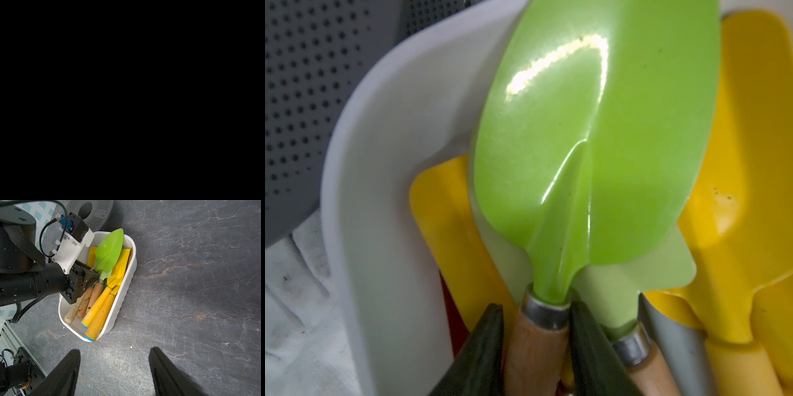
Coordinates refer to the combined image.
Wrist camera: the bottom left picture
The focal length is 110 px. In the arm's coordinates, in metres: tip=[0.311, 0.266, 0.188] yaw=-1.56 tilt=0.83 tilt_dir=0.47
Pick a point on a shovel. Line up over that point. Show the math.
Shovel: pixel (109, 251)
Where the gripper would land: (148, 338)
Error right in the image ≈ -0.069 m
Error up in the image ≈ 0.187 m
Image right, in the arm's axes = (cos(yaw), sin(yaw)) = (cos(-1.56), sin(-1.56)) = (0.011, -1.000)
Image up, in the arm's axes = (-sin(yaw), cos(yaw)) = (1.000, 0.011)
Move = error right × image right + error up × image up = -0.069 × (0.011, -1.000) + 0.187 × (1.000, 0.011) = (0.186, 0.071) m
Target = tip + move = (0.311, 0.266) + (0.186, 0.071) = (0.497, 0.337) m
Distance to move = √(0.186² + 0.071²) = 0.199 m
Already lined up (within 0.02 m)? 0.199 ≥ 0.02, so no
